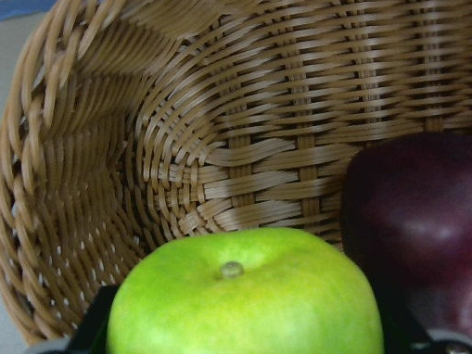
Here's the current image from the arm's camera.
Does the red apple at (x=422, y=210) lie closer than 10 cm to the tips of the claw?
yes
